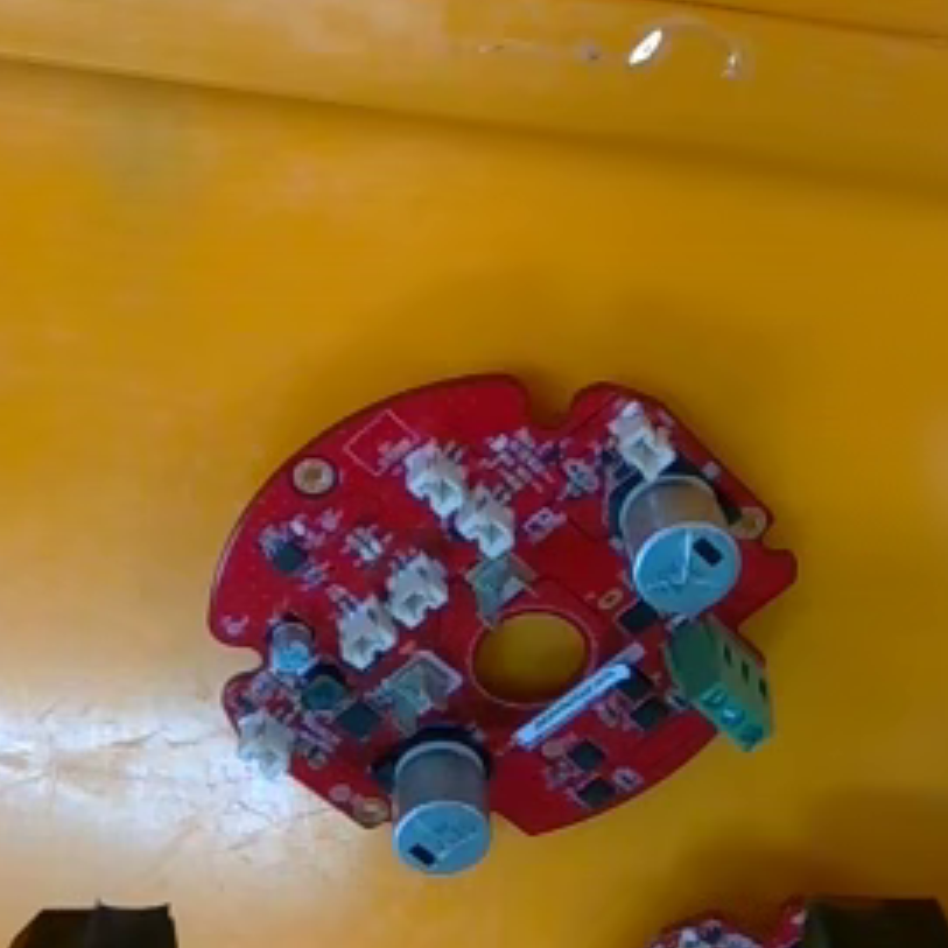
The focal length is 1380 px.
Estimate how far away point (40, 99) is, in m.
0.209
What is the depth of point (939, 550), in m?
0.228
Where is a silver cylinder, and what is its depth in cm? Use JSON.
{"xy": [442, 809], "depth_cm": 22.0}
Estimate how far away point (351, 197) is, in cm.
21.3
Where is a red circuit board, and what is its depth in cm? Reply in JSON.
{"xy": [348, 515], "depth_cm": 21.4}
